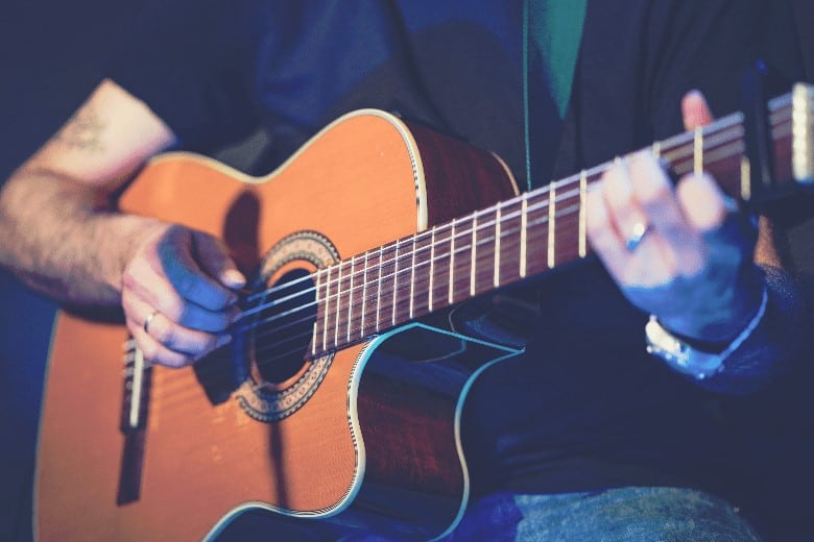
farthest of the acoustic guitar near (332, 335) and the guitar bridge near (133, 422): the guitar bridge
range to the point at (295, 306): 39.0 inches
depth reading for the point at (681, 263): 27.2 inches
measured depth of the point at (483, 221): 32.3 inches
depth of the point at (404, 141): 36.8 inches
